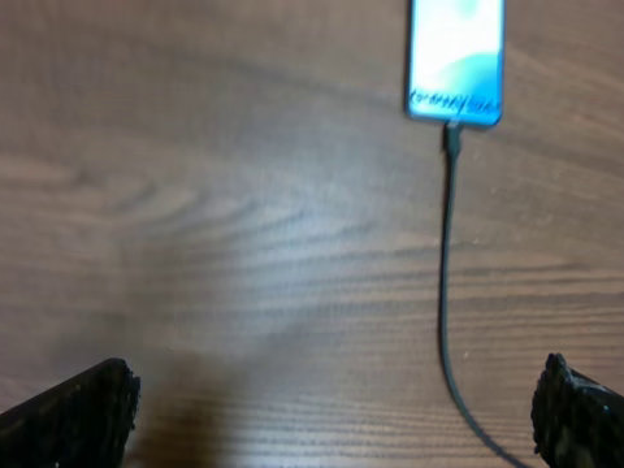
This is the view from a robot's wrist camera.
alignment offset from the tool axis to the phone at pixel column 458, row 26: Right by 86 millimeters, up by 74 millimeters.
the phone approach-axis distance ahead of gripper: 276 millimeters.
